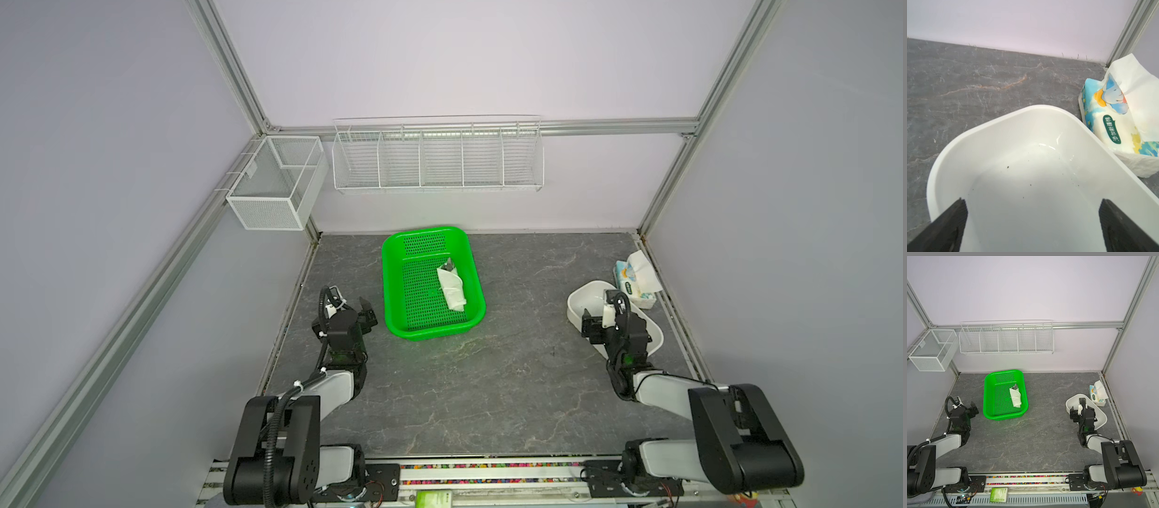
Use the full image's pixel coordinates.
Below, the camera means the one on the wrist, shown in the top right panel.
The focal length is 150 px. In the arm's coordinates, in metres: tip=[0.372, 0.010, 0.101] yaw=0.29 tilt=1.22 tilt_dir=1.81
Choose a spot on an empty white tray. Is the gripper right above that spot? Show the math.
Empty white tray: pixel (1024, 178)
Where the gripper would land: (1021, 234)
Offset right in the image ≈ 0.003 m
Offset up in the image ≈ 0.055 m
Image right, in the arm's axes = (cos(yaw), sin(yaw)) = (cos(0.29), sin(0.29)) = (0.958, 0.286)
Image up, in the arm's axes = (-sin(yaw), cos(yaw)) = (-0.286, 0.958)
Move = offset right × image right + offset up × image up = 0.003 × (0.958, 0.286) + 0.055 × (-0.286, 0.958) = (-0.013, 0.054) m
Target = tip + move = (0.372, 0.010) + (-0.013, 0.054) = (0.359, 0.064) m
Distance to move = √((-0.013)² + 0.054²) = 0.056 m
Lined up (within 0.02 m)? 0.056 ≥ 0.02, so no
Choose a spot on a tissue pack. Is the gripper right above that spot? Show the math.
Tissue pack: pixel (1117, 122)
Where the gripper would land: (1021, 234)
Offset right in the image ≈ 0.120 m
Offset up in the image ≈ 0.107 m
Image right, in the arm's axes = (cos(yaw), sin(yaw)) = (cos(0.29), sin(0.29)) = (0.958, 0.286)
Image up, in the arm's axes = (-sin(yaw), cos(yaw)) = (-0.286, 0.958)
Move = offset right × image right + offset up × image up = 0.120 × (0.958, 0.286) + 0.107 × (-0.286, 0.958) = (0.084, 0.137) m
Target = tip + move = (0.372, 0.010) + (0.084, 0.137) = (0.456, 0.147) m
Distance to move = √(0.084² + 0.137²) = 0.161 m
Lined up (within 0.02 m)? 0.161 ≥ 0.02, so no
